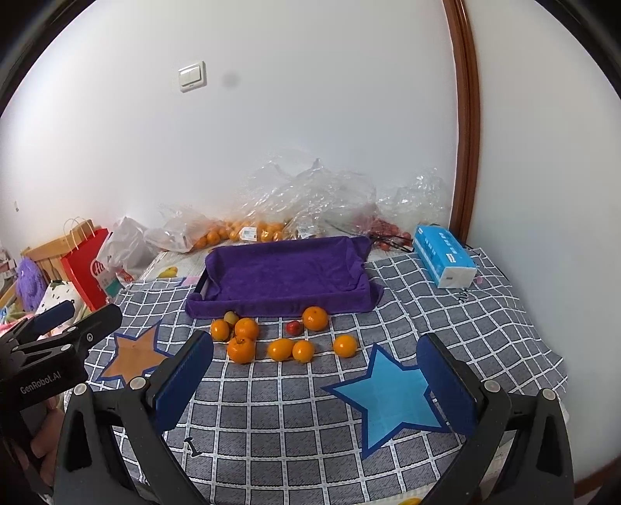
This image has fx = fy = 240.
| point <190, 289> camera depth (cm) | 48.1 |
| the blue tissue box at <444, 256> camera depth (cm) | 41.4 |
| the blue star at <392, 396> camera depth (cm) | 26.7 |
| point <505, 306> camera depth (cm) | 35.5 |
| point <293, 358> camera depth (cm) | 33.4 |
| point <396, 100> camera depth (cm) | 52.0 |
